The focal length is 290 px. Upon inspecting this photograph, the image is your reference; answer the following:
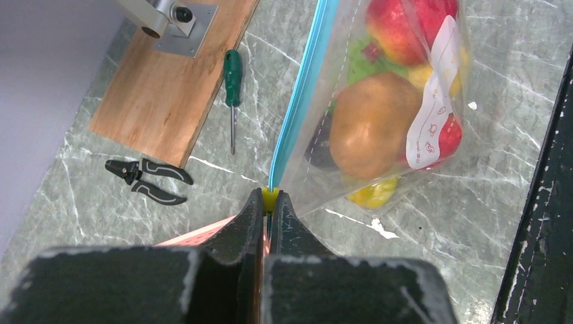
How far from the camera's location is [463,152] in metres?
0.323

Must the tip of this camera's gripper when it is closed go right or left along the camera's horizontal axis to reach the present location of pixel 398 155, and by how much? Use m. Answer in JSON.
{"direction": "right", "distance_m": 0.092}

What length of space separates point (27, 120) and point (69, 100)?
7.5 centimetres

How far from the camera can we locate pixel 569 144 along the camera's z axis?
11.50 inches

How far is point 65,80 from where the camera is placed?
522mm

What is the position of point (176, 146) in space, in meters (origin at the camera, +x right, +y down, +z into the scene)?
(-0.165, -0.026, 0.438)

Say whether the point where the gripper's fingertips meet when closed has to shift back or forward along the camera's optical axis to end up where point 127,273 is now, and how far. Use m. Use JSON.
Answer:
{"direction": "back", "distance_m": 0.117}

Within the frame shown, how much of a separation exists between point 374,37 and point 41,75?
21.76 inches

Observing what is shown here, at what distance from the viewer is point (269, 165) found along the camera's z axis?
0.394 meters

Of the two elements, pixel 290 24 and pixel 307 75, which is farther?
pixel 290 24

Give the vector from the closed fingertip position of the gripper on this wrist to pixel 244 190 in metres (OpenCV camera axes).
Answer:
(-0.050, 0.018, 0.247)

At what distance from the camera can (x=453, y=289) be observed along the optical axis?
294mm

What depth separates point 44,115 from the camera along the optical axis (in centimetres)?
50.9

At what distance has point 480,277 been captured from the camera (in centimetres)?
28.9

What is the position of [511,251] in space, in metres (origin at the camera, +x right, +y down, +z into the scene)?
(0.224, 0.087, 0.287)

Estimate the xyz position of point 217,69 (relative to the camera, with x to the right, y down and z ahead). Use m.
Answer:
(-0.106, -0.146, 0.450)

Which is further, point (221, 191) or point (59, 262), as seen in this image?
point (221, 191)

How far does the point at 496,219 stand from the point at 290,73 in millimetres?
307

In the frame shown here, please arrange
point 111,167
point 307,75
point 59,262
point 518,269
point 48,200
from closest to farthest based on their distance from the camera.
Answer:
point 59,262, point 307,75, point 518,269, point 111,167, point 48,200

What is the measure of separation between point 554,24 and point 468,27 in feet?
0.274

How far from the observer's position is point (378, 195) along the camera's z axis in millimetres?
310

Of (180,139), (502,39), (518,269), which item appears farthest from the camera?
(180,139)

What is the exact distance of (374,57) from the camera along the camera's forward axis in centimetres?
22.4

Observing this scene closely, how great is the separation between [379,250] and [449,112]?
0.551 feet

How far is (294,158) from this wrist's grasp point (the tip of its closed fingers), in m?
0.024

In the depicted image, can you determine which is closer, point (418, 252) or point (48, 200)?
point (418, 252)

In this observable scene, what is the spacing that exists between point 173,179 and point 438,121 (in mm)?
361
